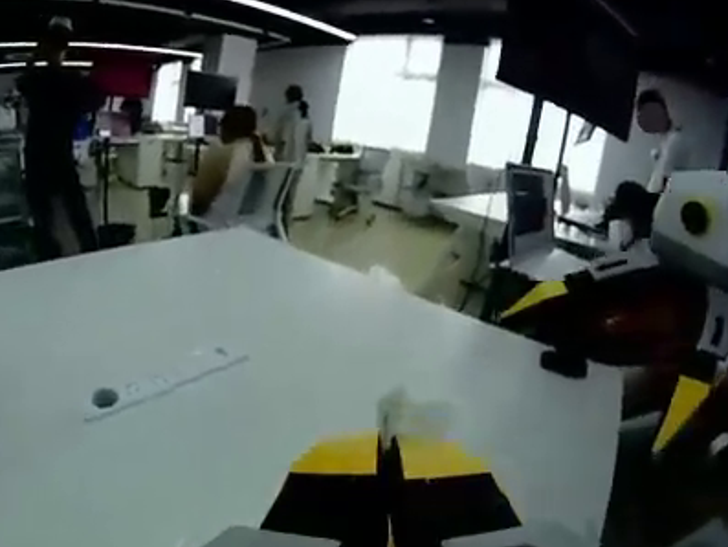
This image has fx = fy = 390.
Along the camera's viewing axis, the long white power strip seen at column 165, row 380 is 502 mm out.
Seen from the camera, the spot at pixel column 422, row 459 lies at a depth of 85 mm.
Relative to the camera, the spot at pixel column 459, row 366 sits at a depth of 660 mm.
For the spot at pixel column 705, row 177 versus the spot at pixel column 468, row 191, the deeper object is the spot at pixel column 468, row 191.
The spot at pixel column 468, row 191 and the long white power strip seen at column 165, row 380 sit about 4655 mm from each other.
